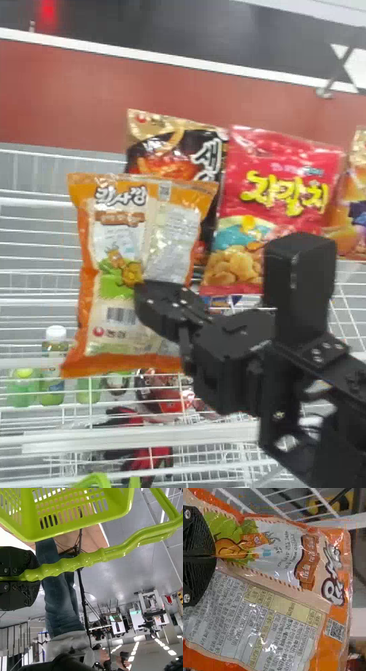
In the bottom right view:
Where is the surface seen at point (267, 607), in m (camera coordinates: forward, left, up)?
(0.188, 0.004, -0.017)

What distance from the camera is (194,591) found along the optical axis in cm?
15.9

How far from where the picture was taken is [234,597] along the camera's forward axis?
18.4 centimetres

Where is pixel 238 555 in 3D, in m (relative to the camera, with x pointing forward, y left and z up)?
(0.182, 0.022, 0.015)

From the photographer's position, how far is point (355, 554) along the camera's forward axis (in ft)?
3.633

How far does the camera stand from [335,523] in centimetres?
41.0

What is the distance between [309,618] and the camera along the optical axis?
7.57 inches

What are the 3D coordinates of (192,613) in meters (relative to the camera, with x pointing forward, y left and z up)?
(0.176, 0.047, -0.019)

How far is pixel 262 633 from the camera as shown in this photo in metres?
0.185

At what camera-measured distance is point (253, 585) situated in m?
0.187

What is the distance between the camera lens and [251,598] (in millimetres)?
187

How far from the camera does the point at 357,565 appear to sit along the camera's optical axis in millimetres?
1114
